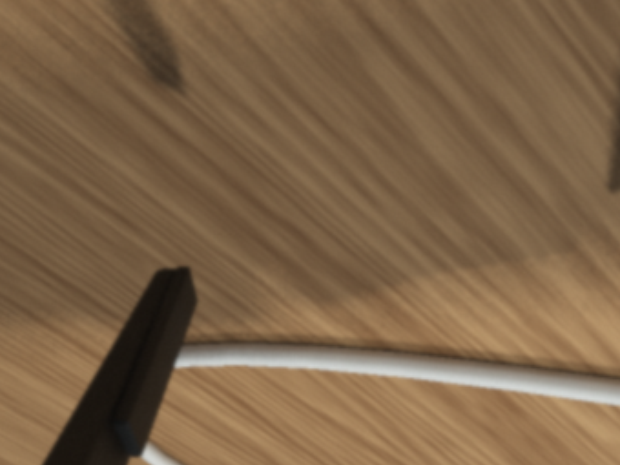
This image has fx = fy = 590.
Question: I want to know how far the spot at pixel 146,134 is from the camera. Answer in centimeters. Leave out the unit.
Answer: 14.5

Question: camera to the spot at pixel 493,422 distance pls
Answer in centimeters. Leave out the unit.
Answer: 19.3

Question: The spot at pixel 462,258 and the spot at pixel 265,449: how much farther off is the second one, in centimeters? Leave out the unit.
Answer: 10.9

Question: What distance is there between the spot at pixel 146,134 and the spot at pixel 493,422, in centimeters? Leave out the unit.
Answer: 13.9

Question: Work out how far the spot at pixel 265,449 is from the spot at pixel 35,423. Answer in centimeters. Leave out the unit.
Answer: 11.7

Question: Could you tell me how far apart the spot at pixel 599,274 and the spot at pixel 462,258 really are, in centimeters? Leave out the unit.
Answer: 3.2

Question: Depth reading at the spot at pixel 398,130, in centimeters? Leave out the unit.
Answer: 12.3

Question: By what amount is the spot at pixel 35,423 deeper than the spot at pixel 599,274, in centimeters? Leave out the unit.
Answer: 16.4

